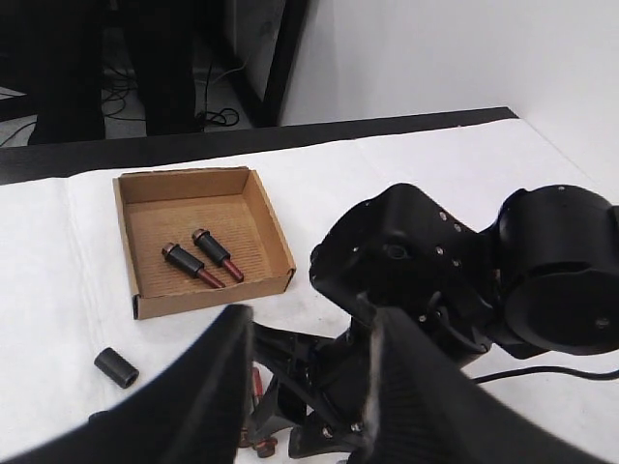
1. i need the depth for the spot at pixel <432, 114>
Use a full sentence.
In camera coordinates, the spot at pixel <432, 114> has a depth of 0.828 m.
2. Tell me if the spot at pixel <49, 155> is nearer to the camera than 1 m.
Yep
3. Which has the larger depth value, the spot at pixel <315, 324> or the spot at pixel <253, 394>? Use a full sentence.
For the spot at pixel <315, 324> versus the spot at pixel <253, 394>, the deeper object is the spot at pixel <315, 324>.
4. Which is closer to where the photo was taken from, the spot at pixel <137, 237> or the spot at pixel <366, 415>? Use a full sentence.
When the spot at pixel <137, 237> and the spot at pixel <366, 415> are compared by distance to the camera, the closer is the spot at pixel <366, 415>.
5. Based on this photo, what's the distance between the spot at pixel <366, 415> and the spot at pixel <137, 237>? Use a full sentence.
In the real scene, the spot at pixel <366, 415> and the spot at pixel <137, 237> are separated by 0.313 m, point to point.
6. Where along the depth axis is the spot at pixel <285, 294>, counting from the camera? Use a full sentence.
The estimated depth of the spot at pixel <285, 294> from the camera is 0.496 m.
